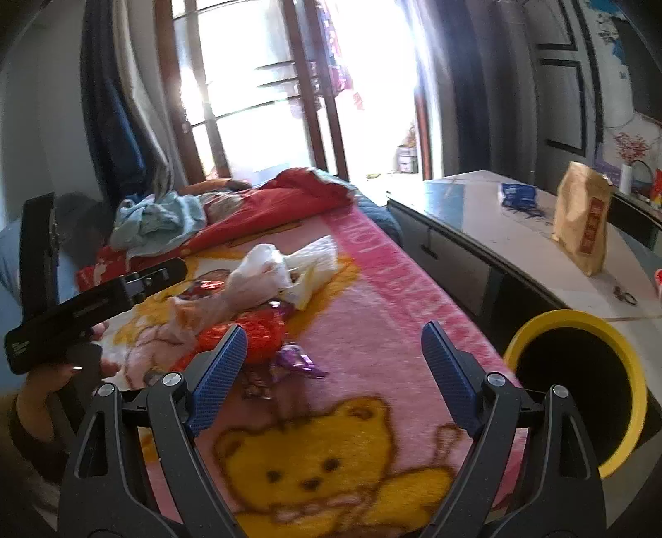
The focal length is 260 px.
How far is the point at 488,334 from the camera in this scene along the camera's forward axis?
2.197ft

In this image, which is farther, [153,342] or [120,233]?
[120,233]

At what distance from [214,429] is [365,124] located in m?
2.65

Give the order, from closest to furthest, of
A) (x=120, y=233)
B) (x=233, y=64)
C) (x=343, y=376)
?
(x=343, y=376)
(x=120, y=233)
(x=233, y=64)

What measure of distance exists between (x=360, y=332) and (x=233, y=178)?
1.59 m

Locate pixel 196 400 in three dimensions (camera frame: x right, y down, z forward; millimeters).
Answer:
(-44, 45, 66)

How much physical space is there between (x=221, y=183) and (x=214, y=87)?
70.2 centimetres

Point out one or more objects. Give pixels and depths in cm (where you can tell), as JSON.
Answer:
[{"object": "yellow-rimmed black bin", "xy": [579, 389]}, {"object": "brown paper bag", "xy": [581, 224]}, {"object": "purple wrapper", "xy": [296, 362], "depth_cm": 21.8}, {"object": "long low table", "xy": [517, 248], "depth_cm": 55.5}, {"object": "blue packet", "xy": [517, 195], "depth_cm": 74.2}]

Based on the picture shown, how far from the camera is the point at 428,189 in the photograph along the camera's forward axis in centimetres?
103.6

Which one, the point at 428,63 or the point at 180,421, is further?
the point at 428,63

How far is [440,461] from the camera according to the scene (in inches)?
5.46

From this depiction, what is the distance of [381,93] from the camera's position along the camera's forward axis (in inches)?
82.95

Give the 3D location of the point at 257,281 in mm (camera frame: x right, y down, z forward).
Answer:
(-85, 20, 286)

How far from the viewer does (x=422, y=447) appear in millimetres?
154

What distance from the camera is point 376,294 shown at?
0.32 metres

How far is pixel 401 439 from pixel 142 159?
56.22 inches

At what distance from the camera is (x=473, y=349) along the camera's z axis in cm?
22.0

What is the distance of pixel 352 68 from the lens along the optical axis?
6.050 ft
